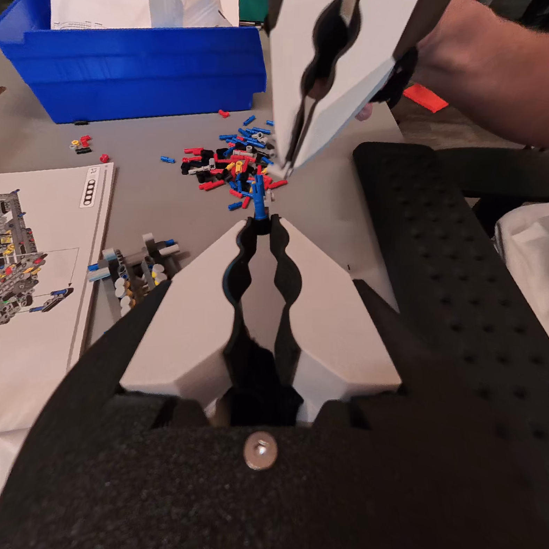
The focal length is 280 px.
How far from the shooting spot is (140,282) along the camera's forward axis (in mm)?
206

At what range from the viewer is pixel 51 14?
34.7 cm

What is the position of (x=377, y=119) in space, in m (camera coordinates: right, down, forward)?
(0.151, -0.231, 0.404)

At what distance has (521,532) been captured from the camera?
4.8 cm

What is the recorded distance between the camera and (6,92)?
380 mm

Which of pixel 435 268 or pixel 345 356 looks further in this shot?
pixel 435 268

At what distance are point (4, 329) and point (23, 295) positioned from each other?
0.028 metres

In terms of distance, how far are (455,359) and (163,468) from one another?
8.06 inches

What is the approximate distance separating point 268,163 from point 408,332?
0.949 feet

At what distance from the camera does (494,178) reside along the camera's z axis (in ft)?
1.223

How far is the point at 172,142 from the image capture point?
0.342 metres

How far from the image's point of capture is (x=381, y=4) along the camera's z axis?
0.123 meters

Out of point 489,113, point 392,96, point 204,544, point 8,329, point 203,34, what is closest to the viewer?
point 204,544

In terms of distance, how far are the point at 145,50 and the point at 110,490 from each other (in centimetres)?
40.2

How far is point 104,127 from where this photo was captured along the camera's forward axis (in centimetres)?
34.9

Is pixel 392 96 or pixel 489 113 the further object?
pixel 489 113

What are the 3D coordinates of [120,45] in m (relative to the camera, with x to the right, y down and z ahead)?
(-0.171, -0.254, 0.287)
